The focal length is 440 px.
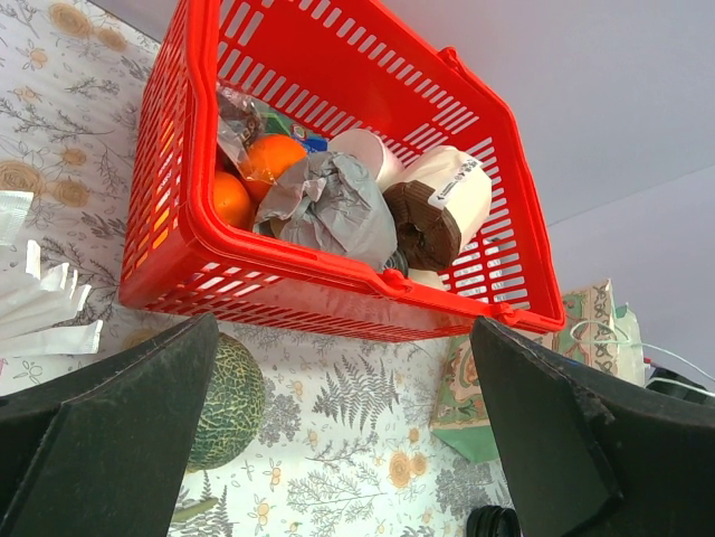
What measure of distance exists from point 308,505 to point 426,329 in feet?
0.757

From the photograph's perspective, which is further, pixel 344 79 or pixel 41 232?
pixel 344 79

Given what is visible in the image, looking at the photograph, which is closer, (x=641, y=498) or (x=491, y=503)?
(x=641, y=498)

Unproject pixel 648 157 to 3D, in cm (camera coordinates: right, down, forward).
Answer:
(52.2, -20.1, 75.4)

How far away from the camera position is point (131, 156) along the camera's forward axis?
1.496 ft

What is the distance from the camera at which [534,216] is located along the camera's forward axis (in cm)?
53.9

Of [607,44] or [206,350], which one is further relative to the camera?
[607,44]

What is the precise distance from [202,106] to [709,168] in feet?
2.981

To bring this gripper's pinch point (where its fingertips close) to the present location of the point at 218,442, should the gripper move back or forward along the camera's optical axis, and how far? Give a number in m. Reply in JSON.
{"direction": "forward", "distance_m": 0.166}

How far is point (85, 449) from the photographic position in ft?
0.249

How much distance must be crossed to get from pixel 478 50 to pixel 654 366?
509 millimetres

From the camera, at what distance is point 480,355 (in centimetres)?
14.0

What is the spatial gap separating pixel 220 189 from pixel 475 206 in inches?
11.36

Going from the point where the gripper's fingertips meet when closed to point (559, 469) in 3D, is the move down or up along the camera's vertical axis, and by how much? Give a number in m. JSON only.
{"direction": "down", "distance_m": 0.022}

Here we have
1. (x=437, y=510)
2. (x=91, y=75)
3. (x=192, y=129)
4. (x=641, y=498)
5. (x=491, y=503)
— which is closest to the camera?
(x=641, y=498)

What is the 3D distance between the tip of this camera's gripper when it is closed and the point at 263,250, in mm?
99

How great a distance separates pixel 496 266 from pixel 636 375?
0.226 metres

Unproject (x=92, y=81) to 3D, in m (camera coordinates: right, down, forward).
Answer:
(-0.267, -0.199, 0.451)

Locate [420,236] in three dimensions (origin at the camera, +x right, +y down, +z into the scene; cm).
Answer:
(8.4, -4.2, 51.1)

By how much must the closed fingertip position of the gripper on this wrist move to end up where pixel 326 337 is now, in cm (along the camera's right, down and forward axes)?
(-2.7, 6.5, 41.6)

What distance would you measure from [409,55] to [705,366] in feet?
2.243

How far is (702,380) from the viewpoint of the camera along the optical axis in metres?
0.704

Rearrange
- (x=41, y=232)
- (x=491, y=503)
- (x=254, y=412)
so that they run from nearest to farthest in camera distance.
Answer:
1. (x=254, y=412)
2. (x=41, y=232)
3. (x=491, y=503)

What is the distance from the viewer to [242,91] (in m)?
0.499

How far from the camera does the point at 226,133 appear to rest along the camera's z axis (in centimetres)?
41.4

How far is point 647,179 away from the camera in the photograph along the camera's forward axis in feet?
2.677

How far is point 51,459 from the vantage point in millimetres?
67
